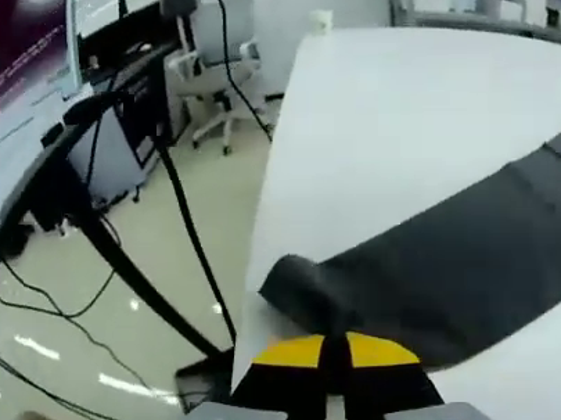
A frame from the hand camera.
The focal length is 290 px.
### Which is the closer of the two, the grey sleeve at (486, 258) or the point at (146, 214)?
grey sleeve at (486, 258)

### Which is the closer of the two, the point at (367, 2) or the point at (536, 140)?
point at (536, 140)

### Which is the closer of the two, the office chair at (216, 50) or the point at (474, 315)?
point at (474, 315)

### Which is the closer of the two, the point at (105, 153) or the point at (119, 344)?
point at (119, 344)

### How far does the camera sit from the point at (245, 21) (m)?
1.72

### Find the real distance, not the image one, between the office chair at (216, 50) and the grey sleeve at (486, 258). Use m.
2.17

